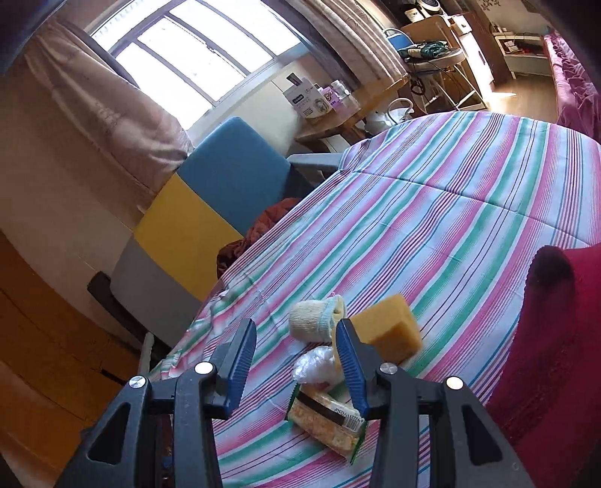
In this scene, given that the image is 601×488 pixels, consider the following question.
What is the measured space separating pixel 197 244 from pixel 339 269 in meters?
0.794

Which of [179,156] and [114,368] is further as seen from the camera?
[114,368]

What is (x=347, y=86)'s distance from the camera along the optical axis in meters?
1.072

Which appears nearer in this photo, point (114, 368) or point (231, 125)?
point (231, 125)

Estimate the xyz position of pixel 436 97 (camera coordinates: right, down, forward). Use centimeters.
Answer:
(99.9, -117.1, 109.0)

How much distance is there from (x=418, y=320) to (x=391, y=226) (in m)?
0.154

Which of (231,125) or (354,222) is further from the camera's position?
(231,125)

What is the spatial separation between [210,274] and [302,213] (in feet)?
2.103

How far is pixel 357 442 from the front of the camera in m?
0.144

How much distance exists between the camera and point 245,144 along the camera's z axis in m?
0.885

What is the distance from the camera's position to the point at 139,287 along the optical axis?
3.155 feet

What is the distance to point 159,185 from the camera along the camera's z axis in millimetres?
945

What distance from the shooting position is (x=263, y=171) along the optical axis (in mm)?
918

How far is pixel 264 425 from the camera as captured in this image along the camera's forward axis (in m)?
0.239

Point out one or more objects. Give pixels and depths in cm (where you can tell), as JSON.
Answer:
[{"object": "yellow sponge", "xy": [391, 329], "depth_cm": 16.4}, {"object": "red cushion", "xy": [556, 338]}, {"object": "cracker packet", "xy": [326, 419], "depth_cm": 17.6}, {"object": "rolled cream sock", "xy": [316, 326], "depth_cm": 24.8}, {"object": "crumpled white plastic wad", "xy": [314, 365], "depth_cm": 21.0}]

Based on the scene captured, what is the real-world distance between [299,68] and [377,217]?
127.7 cm

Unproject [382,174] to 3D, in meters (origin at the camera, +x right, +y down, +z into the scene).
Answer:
(0.169, -0.170, 0.401)

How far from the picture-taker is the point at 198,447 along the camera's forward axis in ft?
0.133
